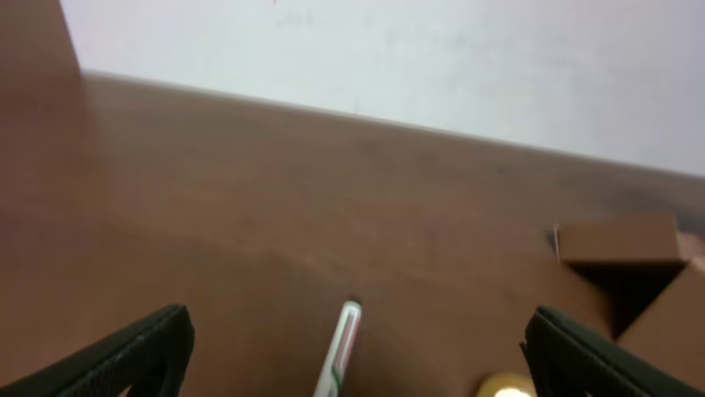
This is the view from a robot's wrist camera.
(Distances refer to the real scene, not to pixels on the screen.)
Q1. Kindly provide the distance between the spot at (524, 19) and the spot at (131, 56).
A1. 63.7cm

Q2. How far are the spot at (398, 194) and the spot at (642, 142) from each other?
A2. 43.9cm

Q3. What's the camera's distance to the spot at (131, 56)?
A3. 61.5cm

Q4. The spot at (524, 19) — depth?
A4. 49.7cm

